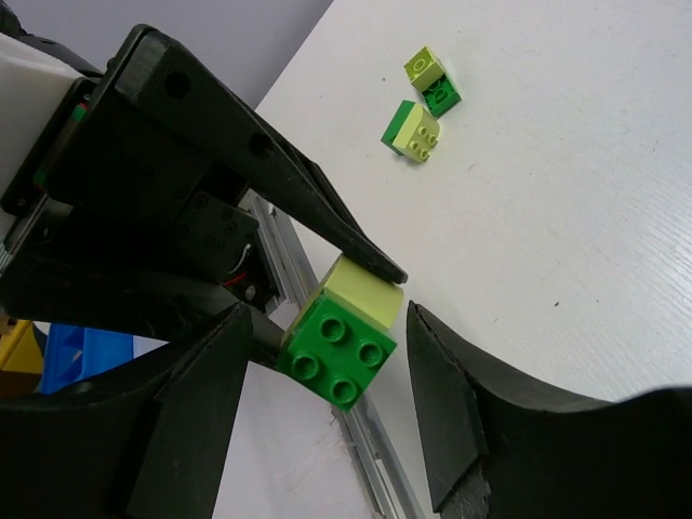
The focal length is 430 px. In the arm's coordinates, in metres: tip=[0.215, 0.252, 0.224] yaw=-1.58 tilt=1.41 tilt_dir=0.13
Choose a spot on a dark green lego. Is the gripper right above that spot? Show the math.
Dark green lego: pixel (337, 348)
Spot straight below the gripper: (328, 312)
Error right in the image ≈ -0.001 m
Error up in the image ≈ -0.011 m
Image right, in the arm's axes = (cos(yaw), sin(yaw)) = (cos(-1.58), sin(-1.58)) = (-0.009, -1.000)
Image up, in the arm's axes = (-sin(yaw), cos(yaw)) = (1.000, -0.009)
Move = error right · image right + error up · image up = -0.001 · (-0.009, -1.000) + (-0.011) · (1.000, -0.009) = (-0.011, 0.001) m
Goal = tip + move = (0.215, 0.252) + (-0.011, 0.001) = (0.204, 0.253) m
Length of the move = √((-0.011)² + 0.001²) = 0.011 m
Lined up (within 0.02 m)? 0.011 < 0.02, so yes
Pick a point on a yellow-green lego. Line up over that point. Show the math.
Yellow-green lego: pixel (424, 69)
Spot straight below the gripper: (328, 312)
Error right in the image ≈ -0.037 m (measured parallel to the ground, though from here the point appears right of the landing spot)
Error up in the image ≈ 0.317 m
Image right, in the arm's axes = (cos(yaw), sin(yaw)) = (cos(-1.58), sin(-1.58)) = (-0.009, -1.000)
Image up, in the arm's axes = (-sin(yaw), cos(yaw)) = (1.000, -0.009)
Move = error right · image right + error up · image up = -0.037 · (-0.009, -1.000) + 0.317 · (1.000, -0.009) = (0.317, 0.034) m
Goal = tip + move = (0.215, 0.252) + (0.317, 0.034) = (0.532, 0.286) m
Length of the move = √(0.317² + 0.034²) = 0.319 m
Lined up to begin with (within 0.02 m)? 0.319 ≥ 0.02, so no
